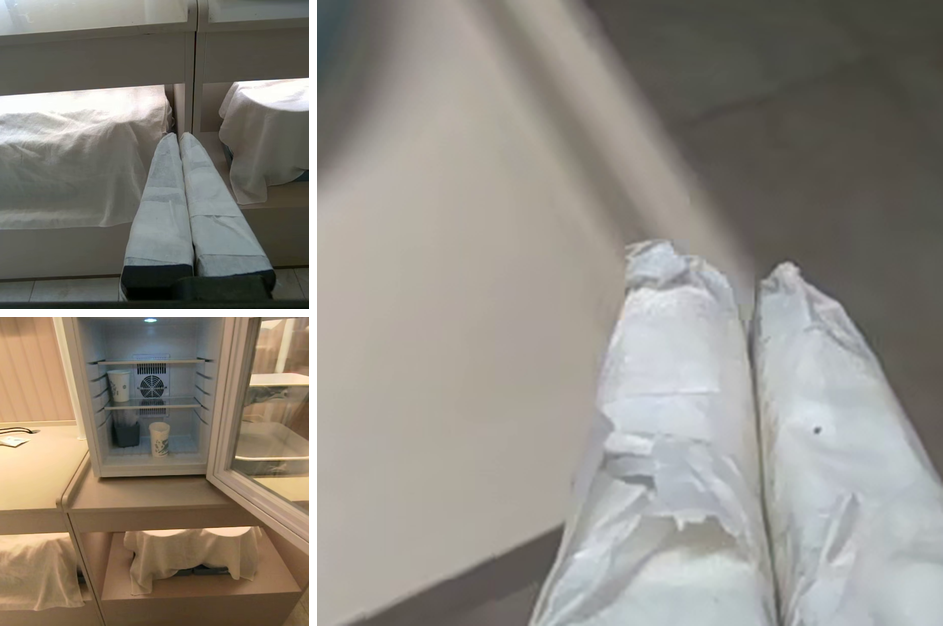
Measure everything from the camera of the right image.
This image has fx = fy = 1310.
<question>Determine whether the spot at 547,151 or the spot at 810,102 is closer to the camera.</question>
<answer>the spot at 547,151</answer>
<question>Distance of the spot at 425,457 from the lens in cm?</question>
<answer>33.9 cm</answer>
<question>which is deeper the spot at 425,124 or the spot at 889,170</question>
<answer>the spot at 889,170</answer>
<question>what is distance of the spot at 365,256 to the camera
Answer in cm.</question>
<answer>36.5 cm</answer>
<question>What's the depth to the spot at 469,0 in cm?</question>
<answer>41.4 cm</answer>
